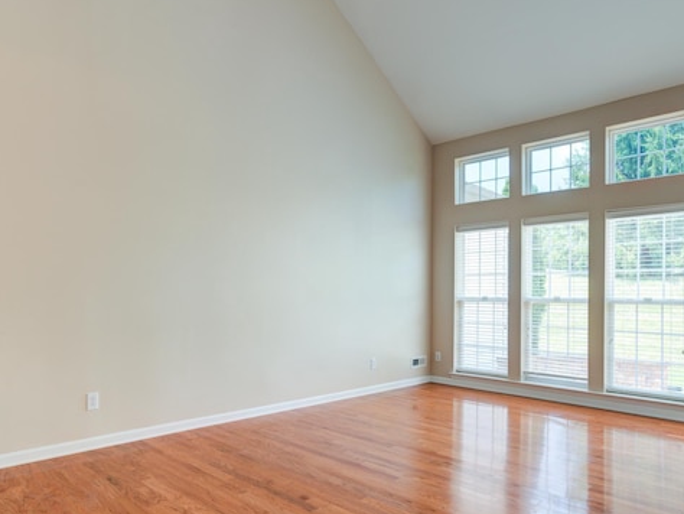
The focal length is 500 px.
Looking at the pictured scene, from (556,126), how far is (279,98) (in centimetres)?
312

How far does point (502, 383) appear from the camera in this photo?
19.8 feet

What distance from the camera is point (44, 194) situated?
3.30 metres

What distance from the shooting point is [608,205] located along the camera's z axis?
5485 mm

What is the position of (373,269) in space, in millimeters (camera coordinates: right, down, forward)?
(349, 155, 5905)

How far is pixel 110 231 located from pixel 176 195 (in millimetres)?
656

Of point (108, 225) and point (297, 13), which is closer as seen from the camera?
point (108, 225)

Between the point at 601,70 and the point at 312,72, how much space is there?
9.25 feet

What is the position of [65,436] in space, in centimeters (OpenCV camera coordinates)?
(-197, 128, 330)

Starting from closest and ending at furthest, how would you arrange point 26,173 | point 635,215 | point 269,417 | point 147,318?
point 26,173, point 147,318, point 269,417, point 635,215

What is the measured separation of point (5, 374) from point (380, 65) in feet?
16.6

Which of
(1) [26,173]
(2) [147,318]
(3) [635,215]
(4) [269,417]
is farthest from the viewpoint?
(3) [635,215]

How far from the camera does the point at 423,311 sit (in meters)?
6.66

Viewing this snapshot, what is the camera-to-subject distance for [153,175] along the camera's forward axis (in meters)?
3.91

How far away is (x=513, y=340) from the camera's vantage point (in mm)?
6017

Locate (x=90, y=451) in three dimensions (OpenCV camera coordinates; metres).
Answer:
(-1.83, 1.41, 3.37)

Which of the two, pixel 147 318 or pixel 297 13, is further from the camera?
pixel 297 13

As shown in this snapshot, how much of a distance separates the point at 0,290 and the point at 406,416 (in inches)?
139

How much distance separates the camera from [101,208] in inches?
141

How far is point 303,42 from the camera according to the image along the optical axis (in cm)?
524

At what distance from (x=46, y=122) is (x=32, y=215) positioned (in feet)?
2.19

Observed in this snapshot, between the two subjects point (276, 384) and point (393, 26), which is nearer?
point (276, 384)

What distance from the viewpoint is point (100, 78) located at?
364 centimetres
